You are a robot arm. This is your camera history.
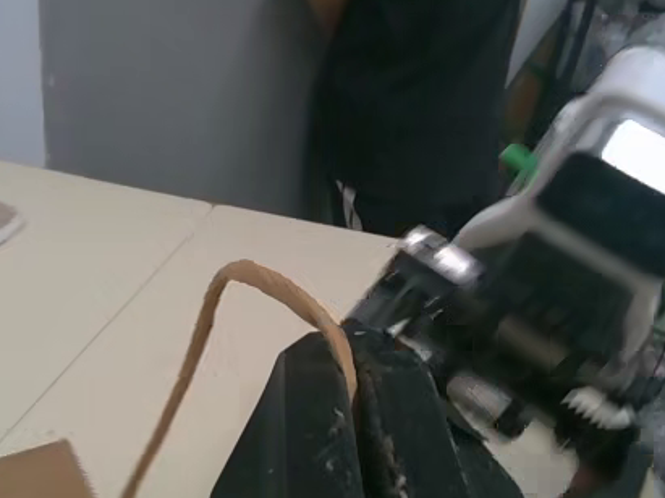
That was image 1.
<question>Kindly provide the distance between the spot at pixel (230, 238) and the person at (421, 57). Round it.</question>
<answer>17 in</answer>
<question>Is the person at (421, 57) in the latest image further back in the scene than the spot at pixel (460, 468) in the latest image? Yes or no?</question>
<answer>yes</answer>
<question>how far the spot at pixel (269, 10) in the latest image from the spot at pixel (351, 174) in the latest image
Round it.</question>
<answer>10 in</answer>
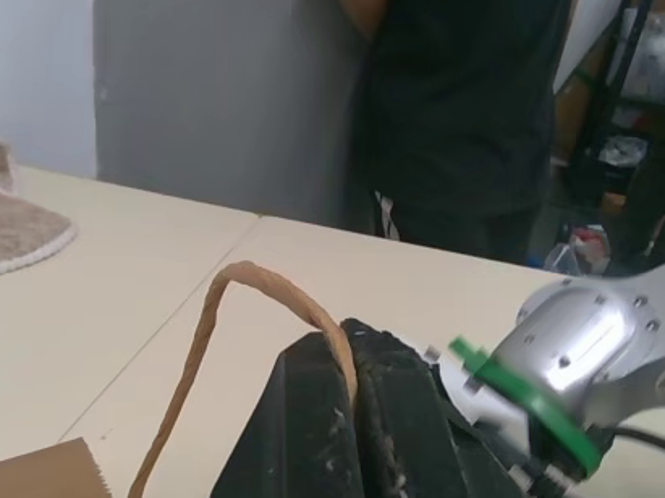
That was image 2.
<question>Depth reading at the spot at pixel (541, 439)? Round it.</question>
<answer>10 in</answer>
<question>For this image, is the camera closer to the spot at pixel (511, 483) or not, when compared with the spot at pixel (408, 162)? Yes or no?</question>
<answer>yes</answer>
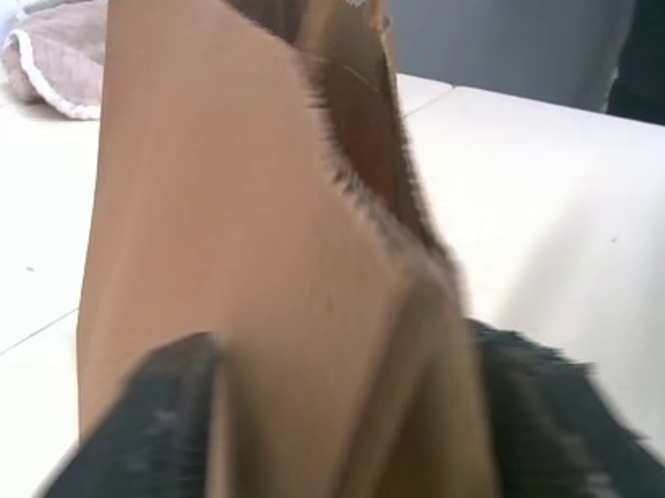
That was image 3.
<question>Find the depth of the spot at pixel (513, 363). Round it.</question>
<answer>3 in</answer>
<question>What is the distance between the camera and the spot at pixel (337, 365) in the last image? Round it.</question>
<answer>3 in</answer>
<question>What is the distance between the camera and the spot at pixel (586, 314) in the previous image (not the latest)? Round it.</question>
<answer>11 in</answer>
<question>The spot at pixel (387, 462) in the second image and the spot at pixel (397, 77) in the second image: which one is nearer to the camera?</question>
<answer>the spot at pixel (387, 462) in the second image</answer>
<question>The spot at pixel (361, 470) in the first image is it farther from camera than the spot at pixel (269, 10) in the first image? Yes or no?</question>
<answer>no</answer>
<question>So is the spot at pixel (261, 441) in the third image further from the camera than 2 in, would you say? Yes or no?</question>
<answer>yes</answer>
